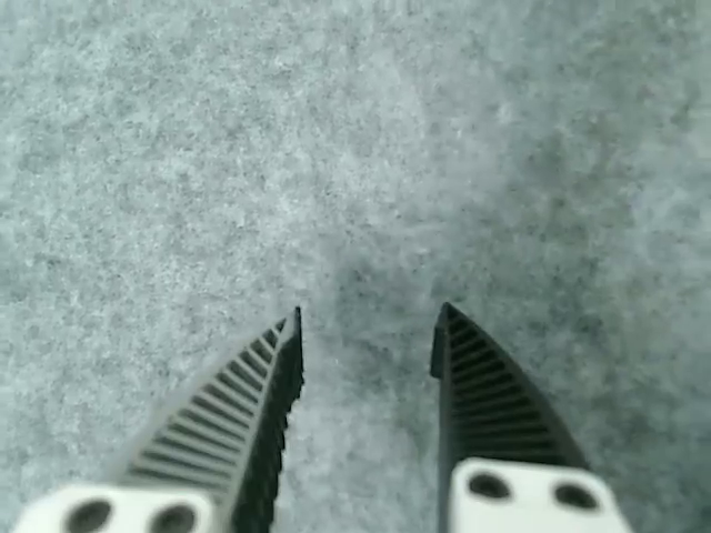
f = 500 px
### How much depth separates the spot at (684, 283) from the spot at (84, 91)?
Around 30 mm

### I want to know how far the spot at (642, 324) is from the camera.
Around 119 mm

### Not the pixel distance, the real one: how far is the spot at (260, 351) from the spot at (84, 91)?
Around 98 mm

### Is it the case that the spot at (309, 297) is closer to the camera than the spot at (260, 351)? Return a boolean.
False

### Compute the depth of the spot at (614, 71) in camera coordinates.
Around 124 mm

